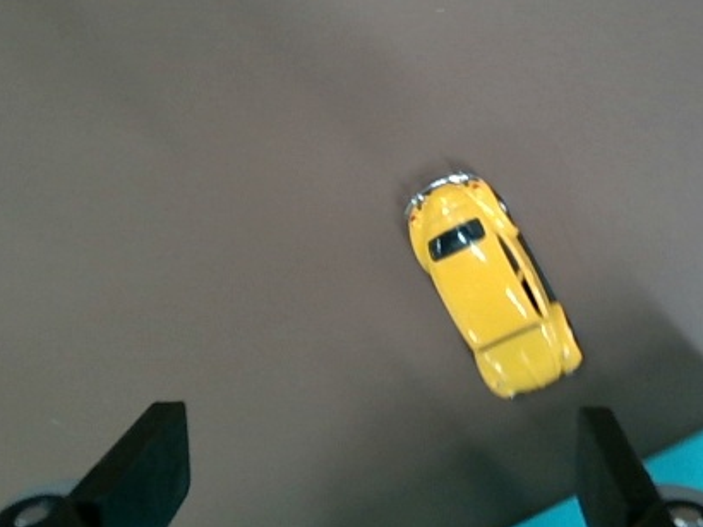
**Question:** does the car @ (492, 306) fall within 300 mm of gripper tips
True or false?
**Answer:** true

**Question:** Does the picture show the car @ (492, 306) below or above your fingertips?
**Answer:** above

